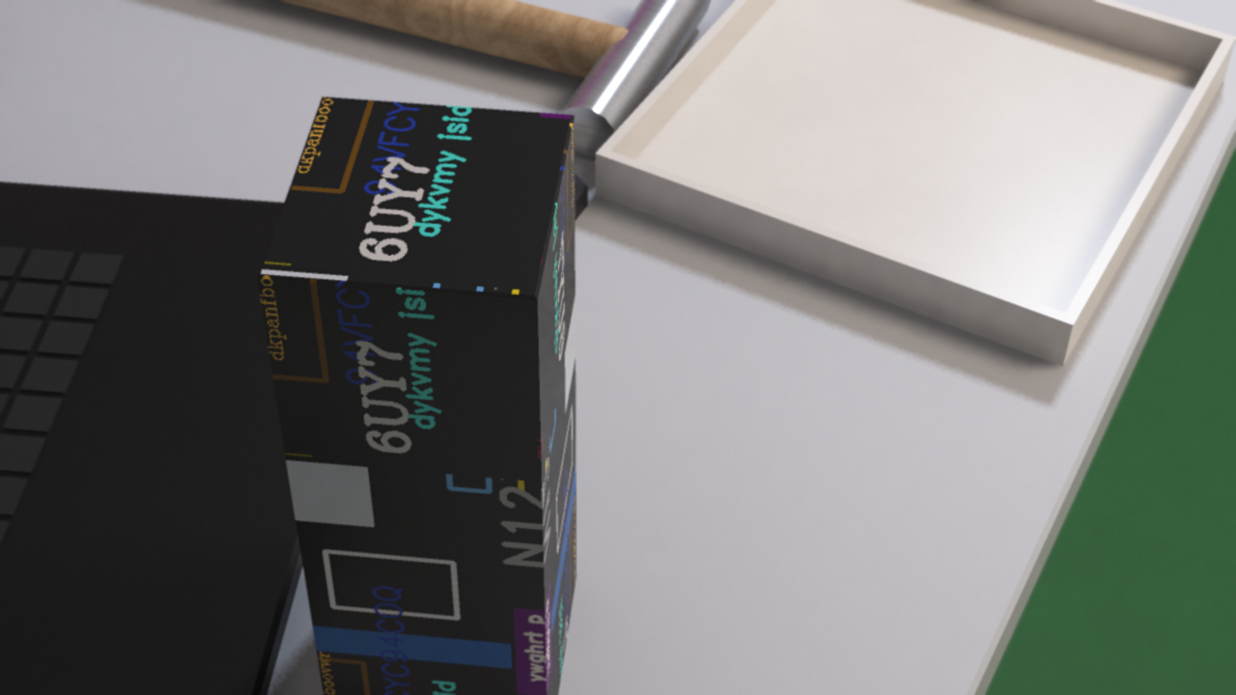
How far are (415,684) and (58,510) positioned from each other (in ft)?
0.502

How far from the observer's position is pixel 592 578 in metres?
0.637

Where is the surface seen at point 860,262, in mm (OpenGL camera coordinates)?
(92, 32, -730)

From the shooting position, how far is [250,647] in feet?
1.971

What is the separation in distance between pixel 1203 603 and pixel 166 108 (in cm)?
120.1

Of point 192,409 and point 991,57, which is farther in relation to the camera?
point 991,57

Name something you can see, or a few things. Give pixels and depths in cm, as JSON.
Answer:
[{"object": "box", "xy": [430, 393], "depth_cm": 48.0}]

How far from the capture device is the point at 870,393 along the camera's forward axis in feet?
2.299

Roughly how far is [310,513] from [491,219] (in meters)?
0.101

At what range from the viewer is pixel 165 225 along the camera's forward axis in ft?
2.443

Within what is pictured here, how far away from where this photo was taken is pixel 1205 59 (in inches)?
32.93

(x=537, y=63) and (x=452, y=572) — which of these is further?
(x=537, y=63)

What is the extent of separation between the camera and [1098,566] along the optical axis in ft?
5.759

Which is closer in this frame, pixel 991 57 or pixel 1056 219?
pixel 1056 219

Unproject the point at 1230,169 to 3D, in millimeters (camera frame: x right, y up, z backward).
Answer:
(688, 200, -2171)

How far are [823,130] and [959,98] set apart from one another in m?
0.064

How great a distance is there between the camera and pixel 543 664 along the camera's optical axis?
21.75 inches

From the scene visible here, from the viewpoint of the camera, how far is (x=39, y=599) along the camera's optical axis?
0.613 meters
